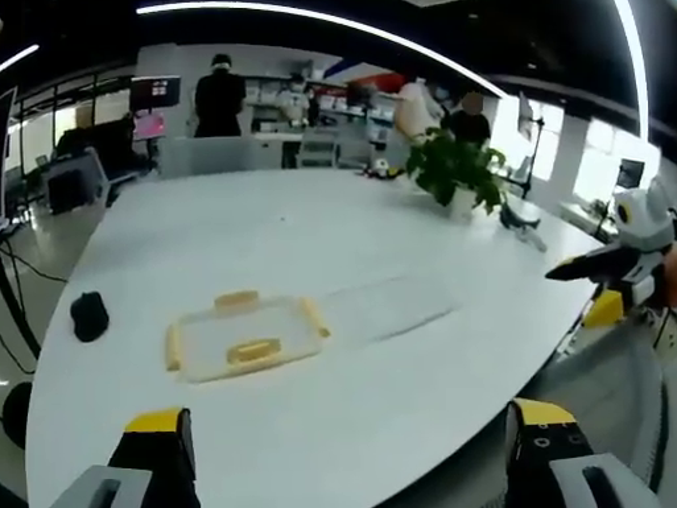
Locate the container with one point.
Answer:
[244,335]

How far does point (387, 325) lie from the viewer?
37.8cm

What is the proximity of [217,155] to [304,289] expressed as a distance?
93.0cm

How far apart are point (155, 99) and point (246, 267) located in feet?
9.181

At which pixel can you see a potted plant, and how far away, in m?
(458, 169), 0.799 m

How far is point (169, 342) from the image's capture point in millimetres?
291

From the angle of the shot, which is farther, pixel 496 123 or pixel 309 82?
pixel 496 123

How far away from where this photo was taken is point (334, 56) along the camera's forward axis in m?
4.140

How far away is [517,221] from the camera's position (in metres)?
0.893

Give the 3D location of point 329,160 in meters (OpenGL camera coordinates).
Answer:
(-0.110, 1.073, -3.084)

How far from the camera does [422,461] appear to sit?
20.2 centimetres

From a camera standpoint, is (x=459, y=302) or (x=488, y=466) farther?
(x=459, y=302)

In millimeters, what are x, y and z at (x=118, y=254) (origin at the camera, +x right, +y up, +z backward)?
(-464, 13, -455)

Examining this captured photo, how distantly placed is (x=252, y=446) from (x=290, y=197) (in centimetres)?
73.6

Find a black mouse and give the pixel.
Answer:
(89, 316)

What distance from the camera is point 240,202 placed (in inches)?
30.20

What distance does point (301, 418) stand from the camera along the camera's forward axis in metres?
0.237

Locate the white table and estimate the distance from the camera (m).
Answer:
(316, 424), 0.234 m

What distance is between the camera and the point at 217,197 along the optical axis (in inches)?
31.35

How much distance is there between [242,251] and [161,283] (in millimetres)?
168

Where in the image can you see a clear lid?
(388, 305)
